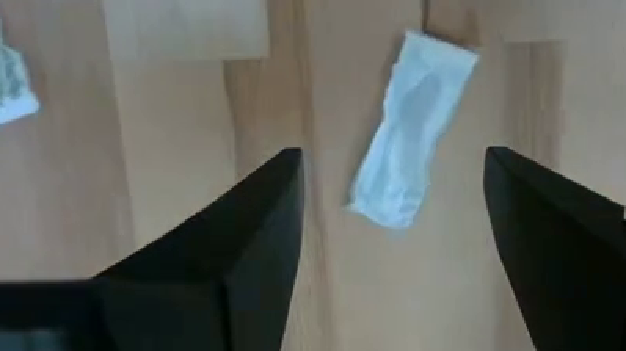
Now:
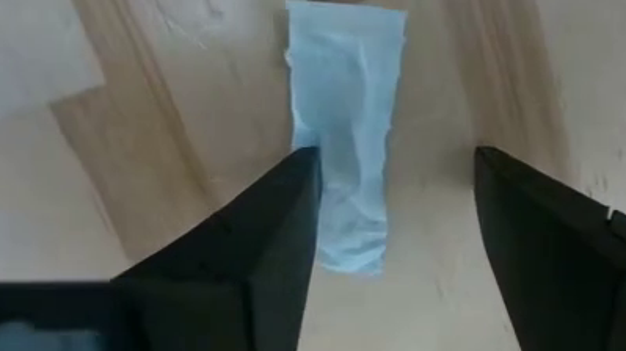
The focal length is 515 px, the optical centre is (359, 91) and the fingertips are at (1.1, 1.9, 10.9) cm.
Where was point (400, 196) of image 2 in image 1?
[437, 177]
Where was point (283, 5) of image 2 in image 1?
[403, 33]
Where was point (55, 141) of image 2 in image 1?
[216, 87]
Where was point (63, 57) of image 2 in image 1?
[245, 32]
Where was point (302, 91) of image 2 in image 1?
[394, 93]
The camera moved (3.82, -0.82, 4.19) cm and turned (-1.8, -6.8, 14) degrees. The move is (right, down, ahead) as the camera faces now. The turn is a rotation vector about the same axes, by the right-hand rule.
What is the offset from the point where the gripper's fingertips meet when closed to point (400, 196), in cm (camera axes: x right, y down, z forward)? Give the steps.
Same point in image 1: (437, 177)
Lens distortion: small
Corrected for the turn = (437, 177) rotated by (1.8, 6.8, -14) degrees = (517, 133)
Parallax in x = 517 − 400 = 117 px
Pixels from centre = 517 − 359 = 158 px
Depth = (focal length × move right − pixels from centre × move ahead) / parallax = (515 × 3.82 − 158 × 4.19) / 117 = (1967.3 − 662.02) / 117 = 1305.28 / 117 = 11.2 cm
Right of the camera = (x − centre x) × depth / focal length = (400 − 359) × 11.2 / 515 = 0.9 cm
Down from the camera = (y − centre y) × depth / focal length = (196 − 91) × 11.2 / 515 = 2.3 cm
Offset = (right, down, depth) − fingertips = (0.9, 2.3, 11.2) − (1.1, 1.9, 10.9) = (-0.2, 0.4, 0.3) cm
Between the fingers? yes
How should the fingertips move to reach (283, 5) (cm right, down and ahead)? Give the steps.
Same point in image 1: (403, 33)
Lens distortion: small
Corrected for the turn = (403, 33) rotated by (1.8, 6.8, -14) degrees = (447, -1)
Parallax in x = 447 − 283 = 164 px
Pixels from centre = 447 − 359 = 88 px
Depth = (focal length × move right − pixels from centre × move ahead) / parallax = (515 × 3.82 − 88 × 4.19) / 164 = (1967.3 − 368.72) / 164 = 1598.58 / 164 = 9.7 cm
Right of the camera = (x − centre x) × depth / focal length = (283 − 359) × 9.7 / 515 = -1.4 cm
Down from the camera = (y − centre y) × depth / focal length = (5 − 91) × 9.7 / 515 = -1.6 cm
Offset = (right, down, depth) − fingertips = (-1.4, -1.6, 9.7) − (1.1, 1.9, 10.9) = (-2.5, -3.5, -1.2) cm
Between the fingers? no
